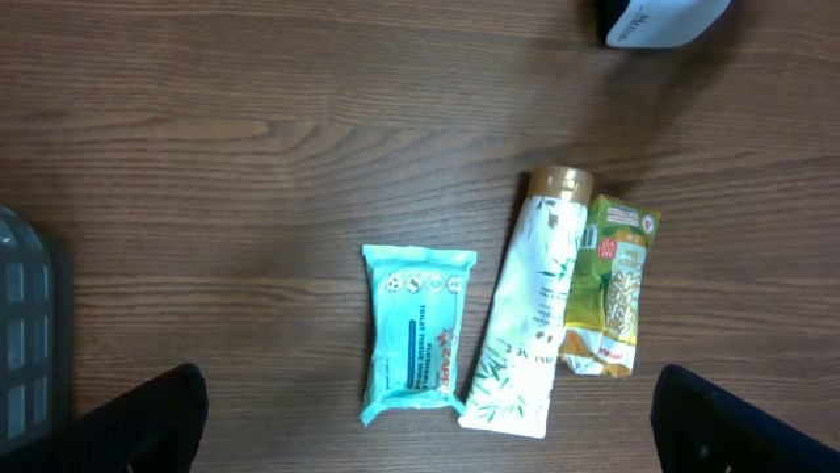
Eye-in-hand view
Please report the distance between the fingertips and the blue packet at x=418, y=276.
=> 22.3 centimetres
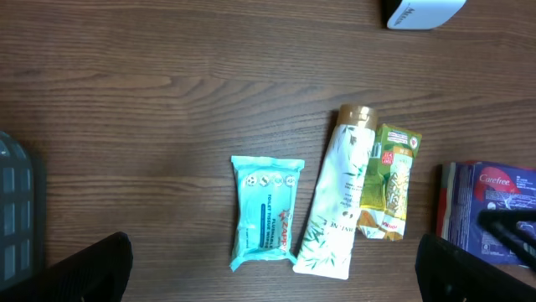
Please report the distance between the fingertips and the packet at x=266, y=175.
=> 22.2 centimetres
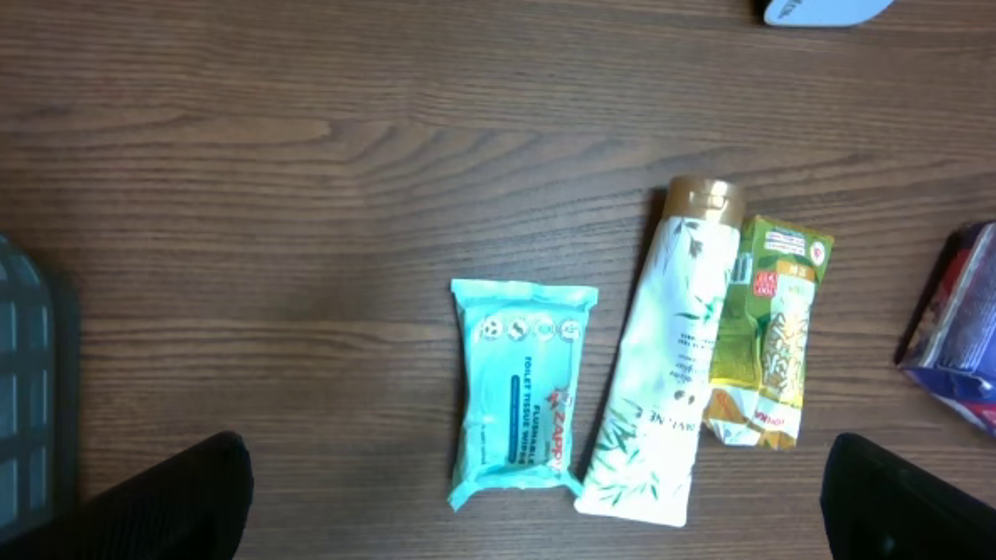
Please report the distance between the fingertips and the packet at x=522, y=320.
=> 22.2 centimetres
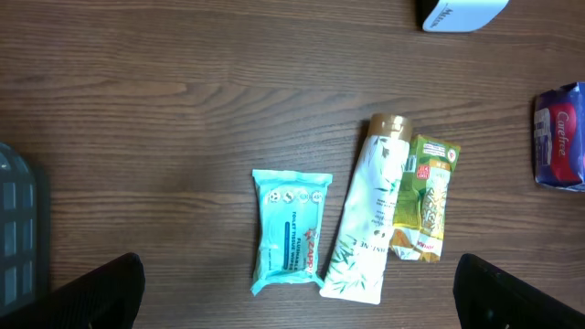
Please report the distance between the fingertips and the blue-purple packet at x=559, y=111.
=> 42.9 centimetres
